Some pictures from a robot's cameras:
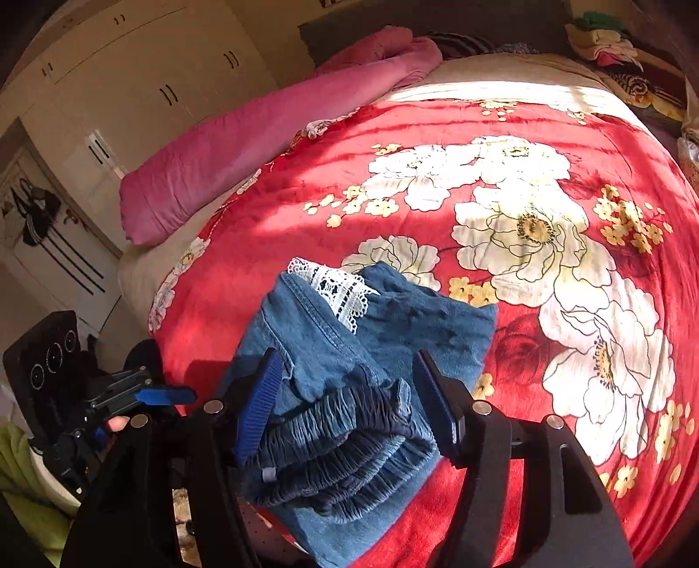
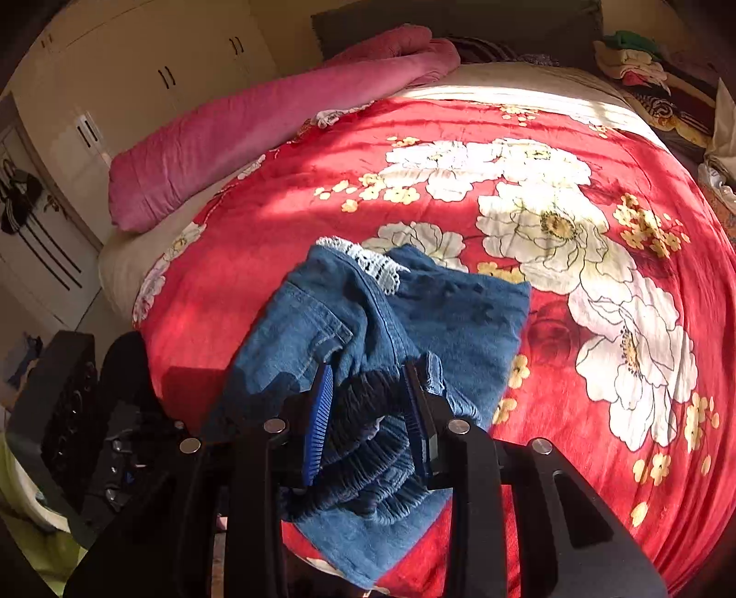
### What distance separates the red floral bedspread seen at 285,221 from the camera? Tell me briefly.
Roughly 34.9 centimetres from the viewpoint.

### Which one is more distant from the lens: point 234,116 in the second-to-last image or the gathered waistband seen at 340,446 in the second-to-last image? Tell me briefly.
My answer is point 234,116 in the second-to-last image.

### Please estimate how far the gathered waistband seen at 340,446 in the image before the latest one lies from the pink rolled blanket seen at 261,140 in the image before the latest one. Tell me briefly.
Somewhere around 72.8 centimetres.

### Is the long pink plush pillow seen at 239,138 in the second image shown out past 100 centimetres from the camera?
no

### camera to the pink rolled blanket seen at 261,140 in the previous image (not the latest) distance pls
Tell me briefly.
It's roughly 62.3 centimetres from the lens.

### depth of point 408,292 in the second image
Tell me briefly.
18.9 centimetres, roughly.

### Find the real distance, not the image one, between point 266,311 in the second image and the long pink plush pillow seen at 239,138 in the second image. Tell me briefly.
Roughly 61.0 centimetres.

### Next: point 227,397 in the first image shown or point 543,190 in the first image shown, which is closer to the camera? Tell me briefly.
It looks like point 227,397 in the first image shown is nearer.

